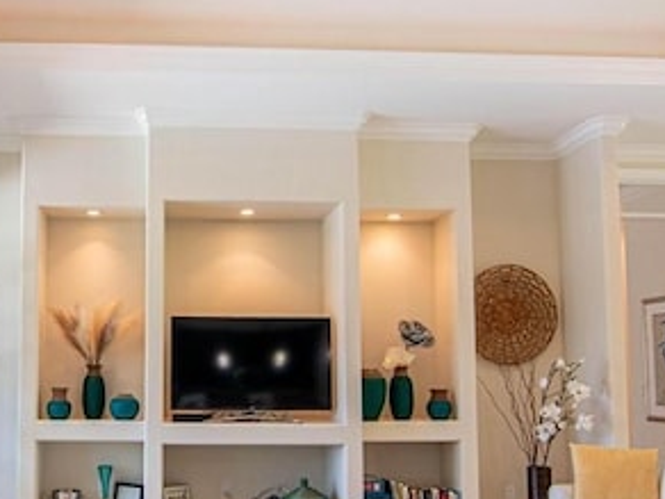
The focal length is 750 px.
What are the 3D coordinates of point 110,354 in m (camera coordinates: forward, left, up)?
(5.17, 1.60, -0.75)

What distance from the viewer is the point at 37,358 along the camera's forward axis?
15.6ft

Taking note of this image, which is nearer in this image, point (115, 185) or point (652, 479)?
point (652, 479)

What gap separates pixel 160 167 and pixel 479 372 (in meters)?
2.82

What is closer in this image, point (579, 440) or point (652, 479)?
point (652, 479)

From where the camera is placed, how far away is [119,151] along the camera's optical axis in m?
5.06

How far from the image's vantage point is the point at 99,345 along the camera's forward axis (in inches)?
199

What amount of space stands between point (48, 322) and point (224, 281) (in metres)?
1.32

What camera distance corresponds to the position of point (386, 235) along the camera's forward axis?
5863mm

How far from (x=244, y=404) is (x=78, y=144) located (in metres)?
2.13

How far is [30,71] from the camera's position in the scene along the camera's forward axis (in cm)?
415

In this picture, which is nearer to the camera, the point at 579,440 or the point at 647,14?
the point at 647,14

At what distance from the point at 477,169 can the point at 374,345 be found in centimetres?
159

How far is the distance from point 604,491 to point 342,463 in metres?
1.54

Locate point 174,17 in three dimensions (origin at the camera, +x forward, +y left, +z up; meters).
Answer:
(4.25, 0.91, 1.31)

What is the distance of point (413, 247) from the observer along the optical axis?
232 inches

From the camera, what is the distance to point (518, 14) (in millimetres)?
4619

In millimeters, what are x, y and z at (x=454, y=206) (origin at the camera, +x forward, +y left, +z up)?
(5546, -808, 286)

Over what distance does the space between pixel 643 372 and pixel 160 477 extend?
3.88 metres

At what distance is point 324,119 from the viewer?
16.9 feet

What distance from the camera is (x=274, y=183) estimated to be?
16.6 ft
